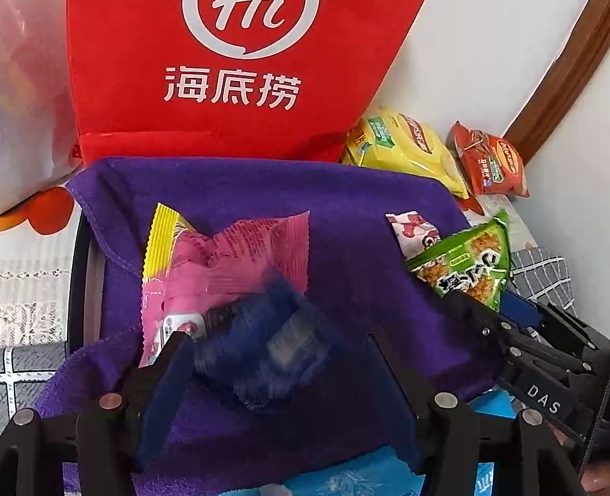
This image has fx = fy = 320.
Relative to the spot at pixel (137, 418), the spot at pixel (86, 65) is further back by 79 mm.
In this image, the depth of the spot at pixel (38, 68) is roughly 139 mm.
The spot at pixel (60, 284) lies at roughly 162 mm from the camera.
From the spot at pixel (60, 284) to the spot at pixel (397, 24) it is 290 mm.
Of the pair the spot at pixel (397, 24) and the spot at pixel (69, 70), the one farther out is the spot at pixel (397, 24).
The scene depth at the spot at pixel (416, 134) is 354 mm.
The segment joining the spot at pixel (416, 134) and the spot at pixel (69, 70) has a length of 357 mm.
